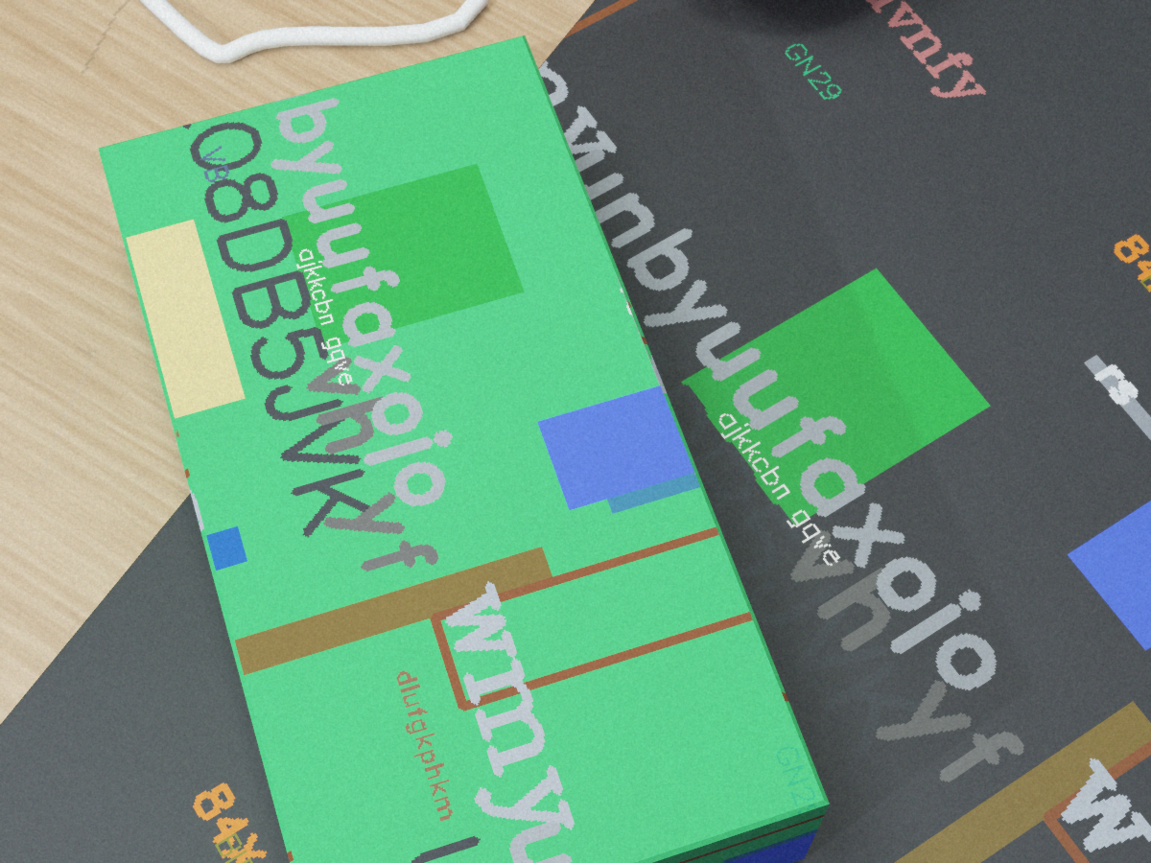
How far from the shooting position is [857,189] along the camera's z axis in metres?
0.431

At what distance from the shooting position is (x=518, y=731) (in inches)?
13.15

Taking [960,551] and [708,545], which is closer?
[708,545]

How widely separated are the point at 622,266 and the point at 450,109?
5.5cm

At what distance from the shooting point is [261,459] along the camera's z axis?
35.6 centimetres

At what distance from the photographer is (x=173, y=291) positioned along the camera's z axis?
372 millimetres

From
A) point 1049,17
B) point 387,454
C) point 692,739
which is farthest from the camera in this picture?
point 1049,17

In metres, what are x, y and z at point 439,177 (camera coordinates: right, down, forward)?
(-0.027, -0.050, 0.384)

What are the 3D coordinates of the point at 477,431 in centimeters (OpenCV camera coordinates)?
(-1.8, 0.0, 35.9)

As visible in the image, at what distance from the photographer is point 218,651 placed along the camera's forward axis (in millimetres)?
383

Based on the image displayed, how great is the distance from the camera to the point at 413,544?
1.146ft

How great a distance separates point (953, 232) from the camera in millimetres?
426

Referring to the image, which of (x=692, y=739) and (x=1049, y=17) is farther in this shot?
(x=1049, y=17)

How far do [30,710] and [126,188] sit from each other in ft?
0.341

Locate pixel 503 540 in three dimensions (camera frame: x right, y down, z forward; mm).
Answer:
(-13, 20, 350)

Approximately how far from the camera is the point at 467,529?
1.150ft

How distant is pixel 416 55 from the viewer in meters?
0.446

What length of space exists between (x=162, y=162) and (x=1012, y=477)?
0.604 feet

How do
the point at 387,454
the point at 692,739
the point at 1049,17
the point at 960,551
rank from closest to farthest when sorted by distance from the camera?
1. the point at 692,739
2. the point at 387,454
3. the point at 960,551
4. the point at 1049,17

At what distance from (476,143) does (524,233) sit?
0.023 metres

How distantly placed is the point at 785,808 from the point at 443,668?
64 mm

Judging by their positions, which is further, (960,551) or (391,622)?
(960,551)

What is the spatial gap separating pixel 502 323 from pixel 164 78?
12.5 centimetres
